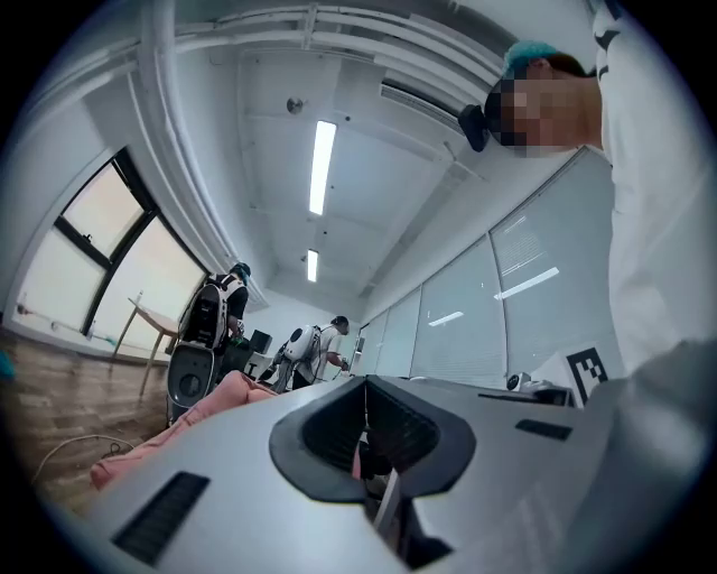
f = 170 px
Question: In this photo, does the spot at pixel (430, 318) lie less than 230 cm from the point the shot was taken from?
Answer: Yep.

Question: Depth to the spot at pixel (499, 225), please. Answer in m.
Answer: About 1.132 m.

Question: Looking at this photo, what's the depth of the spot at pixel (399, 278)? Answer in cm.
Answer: About 306.7 cm.

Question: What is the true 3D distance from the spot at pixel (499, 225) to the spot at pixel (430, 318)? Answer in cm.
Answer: About 112.2 cm.

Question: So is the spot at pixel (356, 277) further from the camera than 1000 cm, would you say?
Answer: Nope.

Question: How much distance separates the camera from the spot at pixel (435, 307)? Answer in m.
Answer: About 1.728 m.

